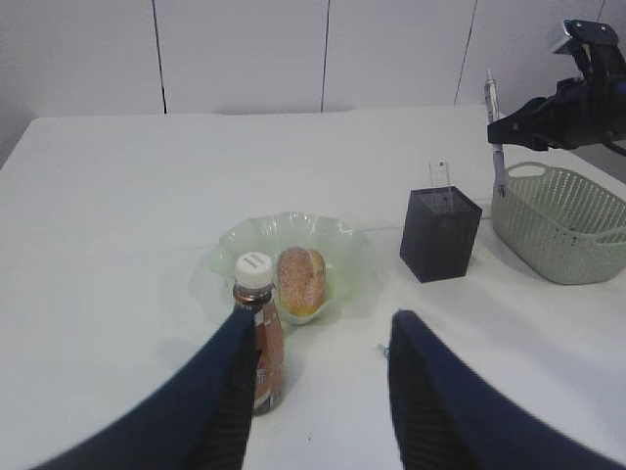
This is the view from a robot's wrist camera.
Okay, and how long is the pen holder at (442, 215)? Answer in a sentence.
It comes to about 13.7 cm.

The pen holder at (442, 215) from the bread at (300, 266), distance? Tell me briefly.
About 19.6 cm, straight-line.

If I'm looking through this camera, how far away is the bread at (300, 266)? Tell me briefly.
Maybe 58.3 cm.

How wide is the pen holder at (442, 215), for grasping purposes? Answer in a sentence.
My estimate is 9.4 cm.

Tell me how far into the scene the pen holder at (442, 215) sits, measured from the camera. Tell me briefly.
Somewhere near 62.0 cm.

